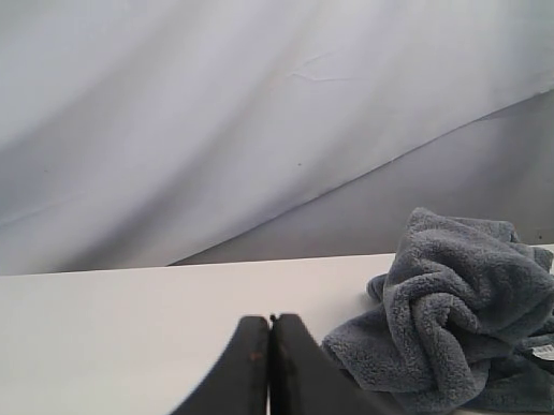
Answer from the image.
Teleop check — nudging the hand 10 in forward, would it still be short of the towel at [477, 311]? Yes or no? no
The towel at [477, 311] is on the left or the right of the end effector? right
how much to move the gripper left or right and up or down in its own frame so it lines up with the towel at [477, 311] right by 4.9 in, down by 3.3 in
